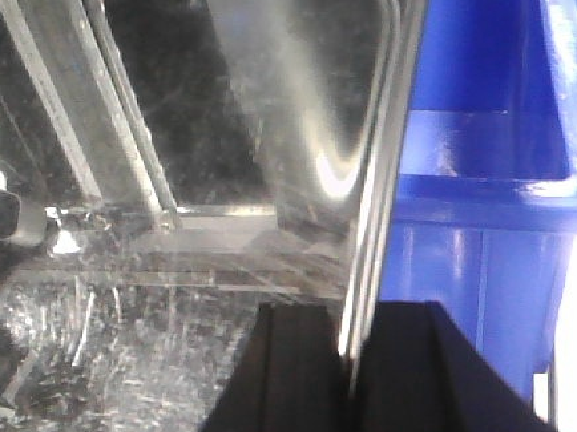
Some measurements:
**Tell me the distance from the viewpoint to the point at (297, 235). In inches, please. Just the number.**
7.6

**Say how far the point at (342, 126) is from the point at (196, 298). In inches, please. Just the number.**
2.7

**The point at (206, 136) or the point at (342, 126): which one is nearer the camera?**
point at (342, 126)

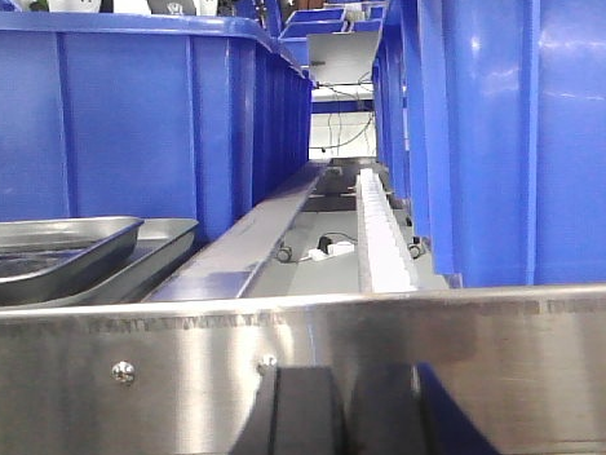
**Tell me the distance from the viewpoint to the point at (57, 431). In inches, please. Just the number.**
9.9

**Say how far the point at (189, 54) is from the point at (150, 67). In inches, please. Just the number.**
1.2

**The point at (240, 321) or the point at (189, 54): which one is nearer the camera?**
point at (240, 321)

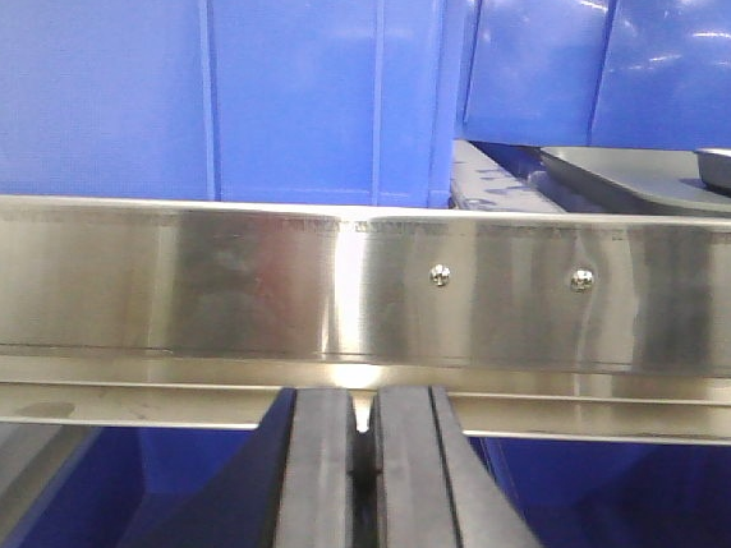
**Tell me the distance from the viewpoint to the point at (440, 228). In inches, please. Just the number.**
10.0

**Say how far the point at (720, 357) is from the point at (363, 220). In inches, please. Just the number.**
6.2

